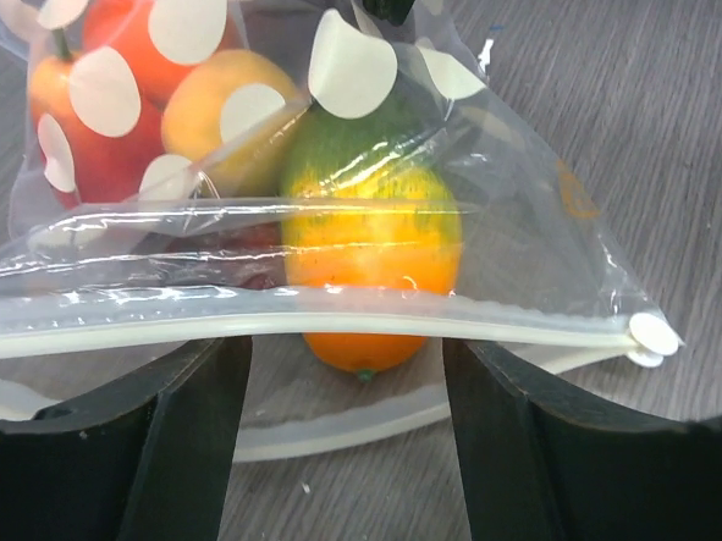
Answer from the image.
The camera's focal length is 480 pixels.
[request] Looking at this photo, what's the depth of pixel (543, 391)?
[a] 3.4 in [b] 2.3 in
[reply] a
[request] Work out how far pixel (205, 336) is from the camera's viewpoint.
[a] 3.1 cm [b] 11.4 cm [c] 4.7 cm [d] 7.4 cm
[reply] b
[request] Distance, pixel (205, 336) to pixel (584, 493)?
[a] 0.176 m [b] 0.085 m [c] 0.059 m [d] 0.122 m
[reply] b
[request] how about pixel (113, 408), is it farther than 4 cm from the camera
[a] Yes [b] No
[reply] a
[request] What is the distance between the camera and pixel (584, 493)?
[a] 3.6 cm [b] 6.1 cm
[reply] b
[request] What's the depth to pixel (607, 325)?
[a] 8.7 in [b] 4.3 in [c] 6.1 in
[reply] c
